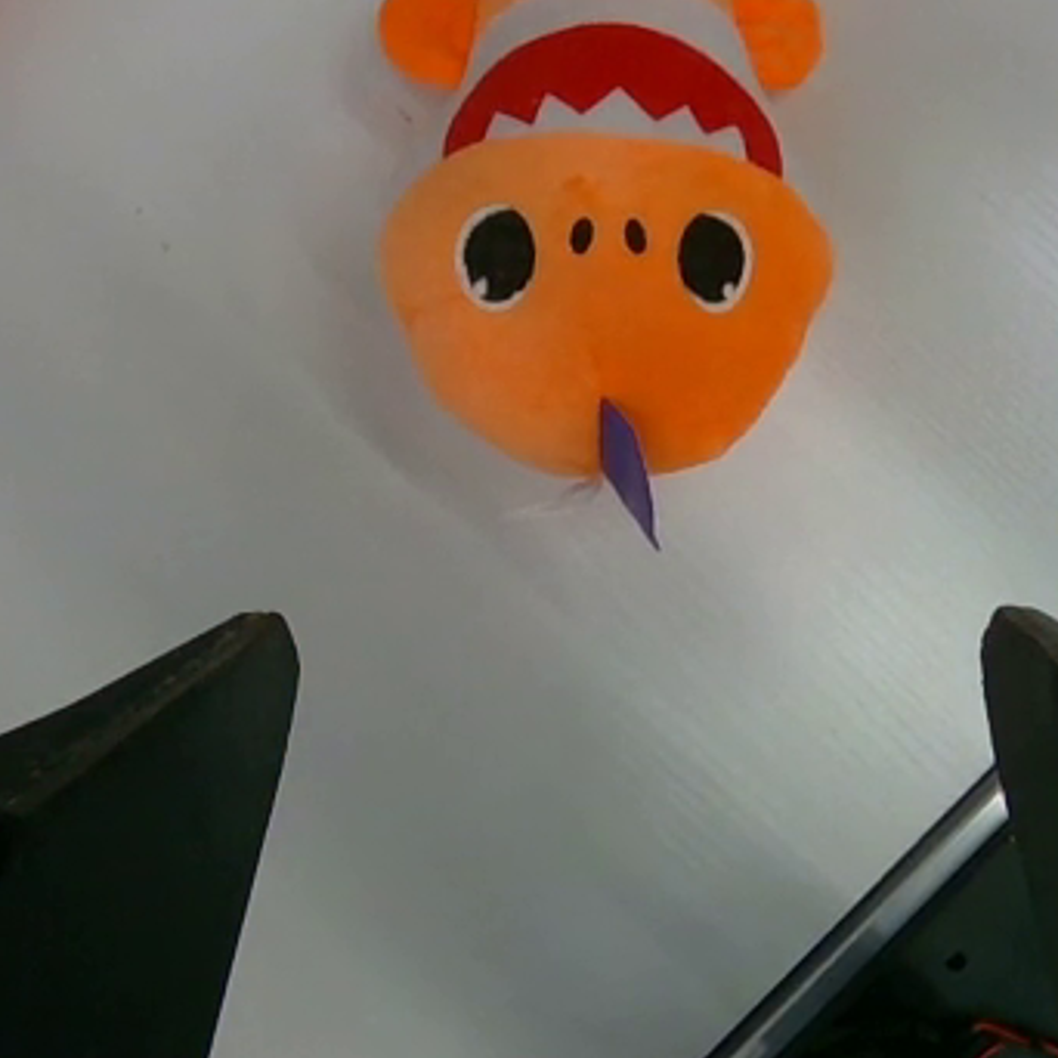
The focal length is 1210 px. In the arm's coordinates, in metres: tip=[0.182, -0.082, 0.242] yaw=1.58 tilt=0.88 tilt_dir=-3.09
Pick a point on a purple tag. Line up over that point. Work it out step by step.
Purple tag: at (626, 471)
Spot straight below the gripper: (675, 555)
Gap right in the image ~ -0.010 m
Gap up in the image ~ 0.024 m
Image right, in the arm's axes = (cos(yaw), sin(yaw)) = (cos(1.58), sin(1.58)) = (-0.009, 1.000)
Image up, in the arm's axes = (-sin(yaw), cos(yaw)) = (-1.000, -0.009)
Move = gap right * image right + gap up * image up = -0.010 * (-0.009, 1.000) + 0.024 * (-1.000, -0.009) = (-0.024, -0.010) m
Target = tip + move = (0.182, -0.082) + (-0.024, -0.010) = (0.158, -0.092) m
Length of the move = sqrt((-0.024)**2 + (-0.010)**2) = 0.026 m
Lined up before the move (within 0.02 m)? 0.026 >= 0.02, so no
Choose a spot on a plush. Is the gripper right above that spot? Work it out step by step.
Plush: at (604, 261)
Spot straight below the gripper: (675, 555)
Gap right in the image ~ -0.014 m
Gap up in the image ~ 0.073 m
Image right, in the arm's axes = (cos(yaw), sin(yaw)) = (cos(1.58), sin(1.58)) = (-0.009, 1.000)
Image up, in the arm's axes = (-sin(yaw), cos(yaw)) = (-1.000, -0.009)
Move = gap right * image right + gap up * image up = -0.014 * (-0.009, 1.000) + 0.073 * (-1.000, -0.009) = (-0.073, -0.015) m
Target = tip + move = (0.182, -0.082) + (-0.073, -0.015) = (0.109, -0.097) m
Length of the move = sqrt((-0.073)**2 + (-0.015)**2) = 0.075 m
Lined up (within 0.02 m)? 0.075 >= 0.02, so no
